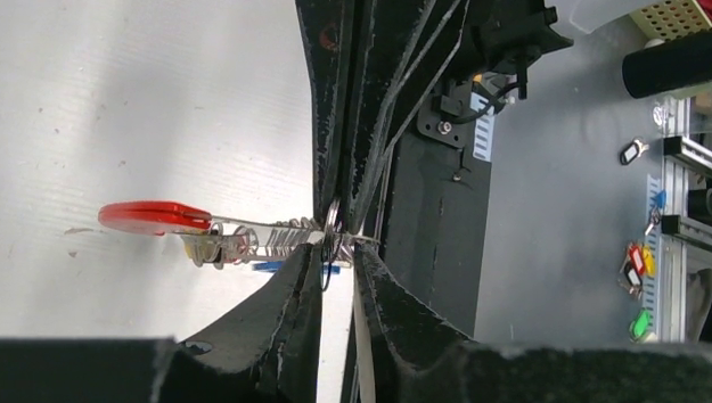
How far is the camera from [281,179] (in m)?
0.424

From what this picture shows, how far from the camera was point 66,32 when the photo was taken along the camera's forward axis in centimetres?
34.2

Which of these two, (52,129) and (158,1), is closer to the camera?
(52,129)

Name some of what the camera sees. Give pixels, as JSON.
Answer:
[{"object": "small blue tag", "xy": [270, 266]}]

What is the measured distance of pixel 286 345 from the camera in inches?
2.95

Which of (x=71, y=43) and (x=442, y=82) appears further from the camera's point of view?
(x=442, y=82)

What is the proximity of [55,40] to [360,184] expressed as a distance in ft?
1.025

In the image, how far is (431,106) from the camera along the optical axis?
517 millimetres

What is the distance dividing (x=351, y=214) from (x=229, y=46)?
316mm

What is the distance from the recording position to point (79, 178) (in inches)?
13.40

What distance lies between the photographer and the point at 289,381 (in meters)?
0.062

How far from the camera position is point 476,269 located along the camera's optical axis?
1.782 ft

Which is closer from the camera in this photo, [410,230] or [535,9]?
[535,9]

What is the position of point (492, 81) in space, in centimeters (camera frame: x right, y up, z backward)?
(15.9, 14.0, -57.7)

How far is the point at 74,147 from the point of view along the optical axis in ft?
1.115

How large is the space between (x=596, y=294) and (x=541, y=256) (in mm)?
122

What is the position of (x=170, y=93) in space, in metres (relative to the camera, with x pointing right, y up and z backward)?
(-0.145, 0.084, -0.378)

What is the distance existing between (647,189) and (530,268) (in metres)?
0.297
